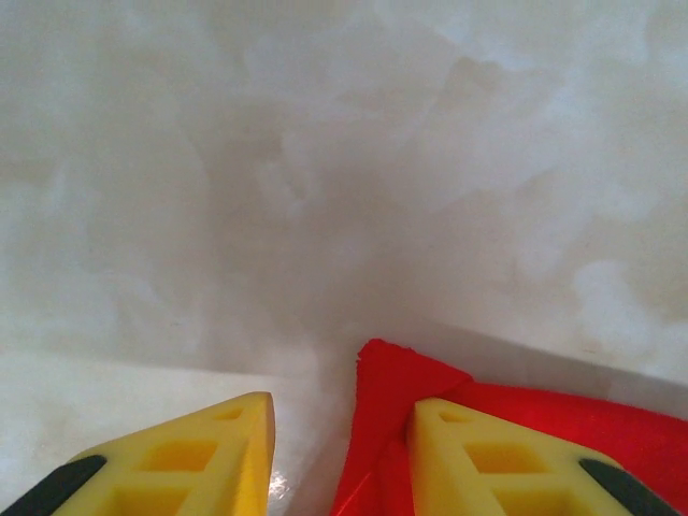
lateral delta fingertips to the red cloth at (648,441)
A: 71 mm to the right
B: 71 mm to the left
A
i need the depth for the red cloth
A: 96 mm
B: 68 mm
A
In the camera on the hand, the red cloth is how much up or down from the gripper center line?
8 mm down
